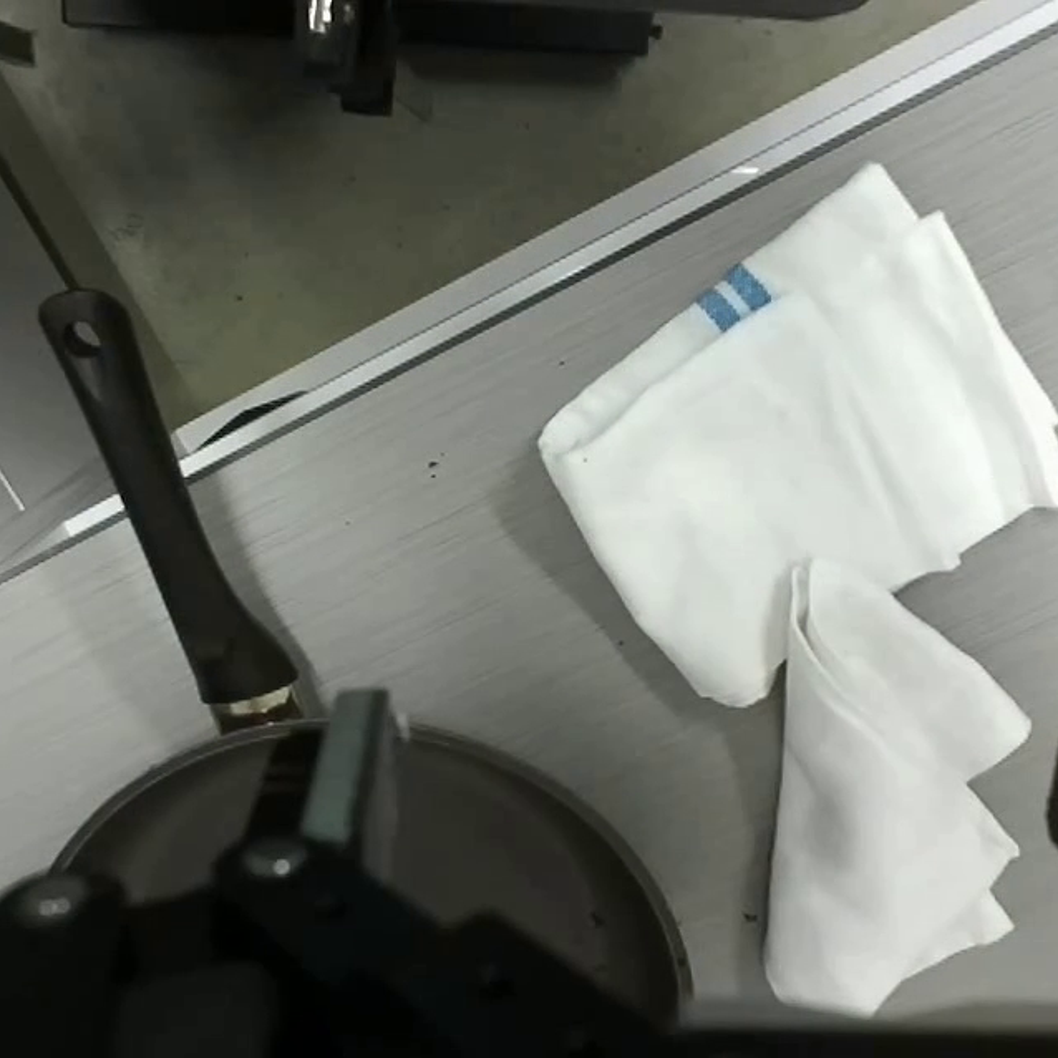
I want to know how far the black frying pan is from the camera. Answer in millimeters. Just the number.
598
